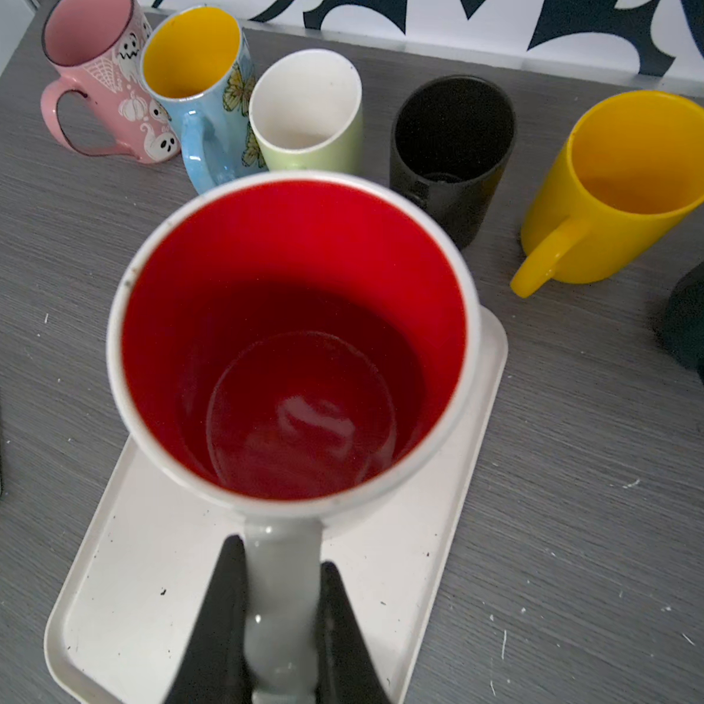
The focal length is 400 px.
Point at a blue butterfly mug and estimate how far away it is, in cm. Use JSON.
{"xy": [197, 66], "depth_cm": 33.9}
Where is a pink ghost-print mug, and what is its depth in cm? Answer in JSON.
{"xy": [95, 30], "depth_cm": 35.6}
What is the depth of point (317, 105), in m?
0.317
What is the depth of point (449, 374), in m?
0.094
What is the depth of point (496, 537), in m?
0.285
